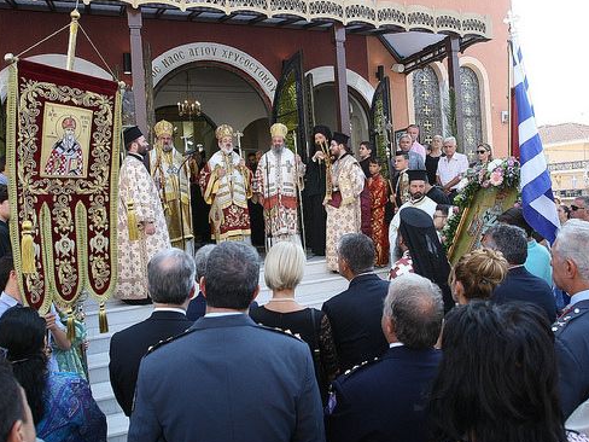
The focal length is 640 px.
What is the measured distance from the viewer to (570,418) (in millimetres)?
1833

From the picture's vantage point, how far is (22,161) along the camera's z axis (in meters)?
4.13

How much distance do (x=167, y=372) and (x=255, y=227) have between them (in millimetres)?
9601

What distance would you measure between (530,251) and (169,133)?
16.9 ft

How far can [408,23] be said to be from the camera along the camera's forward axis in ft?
34.2

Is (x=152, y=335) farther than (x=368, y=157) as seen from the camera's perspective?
No

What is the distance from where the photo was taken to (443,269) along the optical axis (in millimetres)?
4525

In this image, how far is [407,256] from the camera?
4699mm

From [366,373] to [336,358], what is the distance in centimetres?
90

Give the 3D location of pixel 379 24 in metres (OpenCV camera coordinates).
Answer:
(1.35, -3.11, 10.15)

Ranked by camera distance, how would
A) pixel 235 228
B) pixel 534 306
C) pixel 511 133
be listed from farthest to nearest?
pixel 235 228
pixel 511 133
pixel 534 306

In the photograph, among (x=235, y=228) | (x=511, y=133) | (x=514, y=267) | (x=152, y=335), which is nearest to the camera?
(x=152, y=335)

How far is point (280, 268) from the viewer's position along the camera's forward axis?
10.3 feet

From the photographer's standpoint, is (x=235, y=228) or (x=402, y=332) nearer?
(x=402, y=332)

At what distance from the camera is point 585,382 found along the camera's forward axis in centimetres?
227

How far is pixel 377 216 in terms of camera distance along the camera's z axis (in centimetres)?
918

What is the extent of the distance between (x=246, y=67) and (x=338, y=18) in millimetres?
2516

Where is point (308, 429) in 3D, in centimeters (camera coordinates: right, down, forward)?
(5, 71, 219)

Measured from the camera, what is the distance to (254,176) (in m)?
9.78

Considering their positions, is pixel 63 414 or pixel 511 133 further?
pixel 511 133

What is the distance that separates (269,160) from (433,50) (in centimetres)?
495

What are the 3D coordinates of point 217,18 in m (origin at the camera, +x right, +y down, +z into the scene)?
(-1.33, -3.51, 11.13)

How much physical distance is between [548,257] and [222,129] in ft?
17.5
